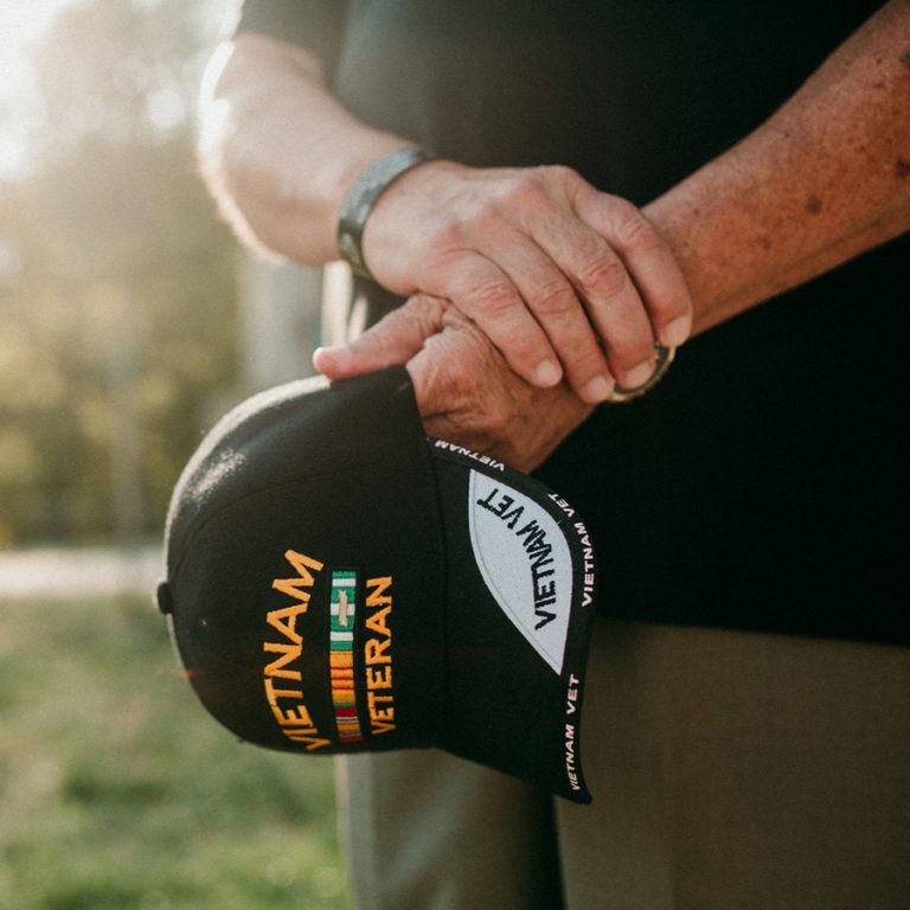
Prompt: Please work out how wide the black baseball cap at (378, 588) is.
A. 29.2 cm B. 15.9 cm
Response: B

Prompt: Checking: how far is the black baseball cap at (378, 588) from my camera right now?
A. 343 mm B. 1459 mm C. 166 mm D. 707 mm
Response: D

